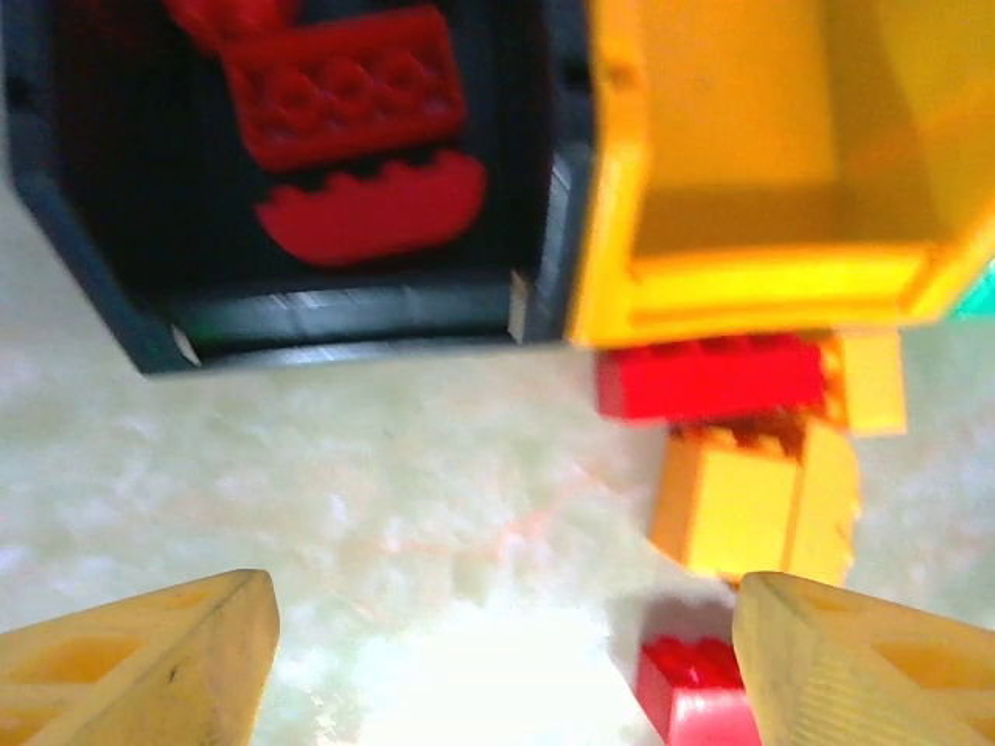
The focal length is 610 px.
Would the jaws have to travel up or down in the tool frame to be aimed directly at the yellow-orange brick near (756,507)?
down
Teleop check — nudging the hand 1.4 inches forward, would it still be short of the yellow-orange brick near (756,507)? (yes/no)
yes
